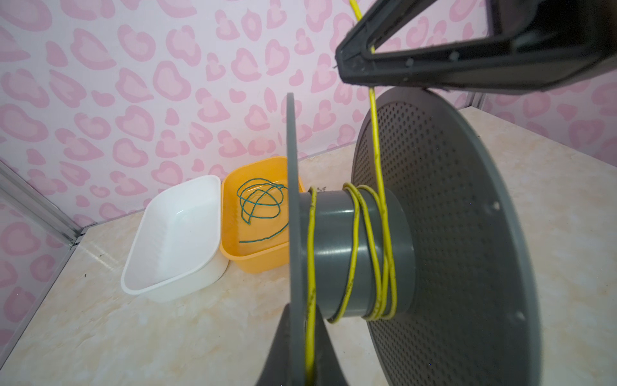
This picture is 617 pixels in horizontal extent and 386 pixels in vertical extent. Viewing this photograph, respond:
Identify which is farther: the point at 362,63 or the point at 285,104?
the point at 285,104

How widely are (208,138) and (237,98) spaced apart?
121 mm

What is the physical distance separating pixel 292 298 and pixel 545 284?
16.14 inches

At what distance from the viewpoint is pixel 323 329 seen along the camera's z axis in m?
0.077

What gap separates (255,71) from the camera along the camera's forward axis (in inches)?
19.20

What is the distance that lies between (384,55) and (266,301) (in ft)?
1.114

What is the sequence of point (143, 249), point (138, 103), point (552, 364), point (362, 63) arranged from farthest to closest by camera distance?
1. point (138, 103)
2. point (143, 249)
3. point (552, 364)
4. point (362, 63)

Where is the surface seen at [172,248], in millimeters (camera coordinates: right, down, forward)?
(-266, 108, 452)

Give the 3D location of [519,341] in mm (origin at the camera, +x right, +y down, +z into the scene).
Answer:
(64, 40, 63)

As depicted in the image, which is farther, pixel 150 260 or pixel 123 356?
pixel 150 260

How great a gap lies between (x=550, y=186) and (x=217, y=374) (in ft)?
2.047

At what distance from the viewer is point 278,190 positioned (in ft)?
1.683

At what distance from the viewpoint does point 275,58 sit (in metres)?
0.482

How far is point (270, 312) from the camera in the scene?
1.073 feet

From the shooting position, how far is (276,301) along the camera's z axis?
338 millimetres

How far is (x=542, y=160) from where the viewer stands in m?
0.441

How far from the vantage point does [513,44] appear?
65 millimetres

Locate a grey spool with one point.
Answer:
[333, 254]
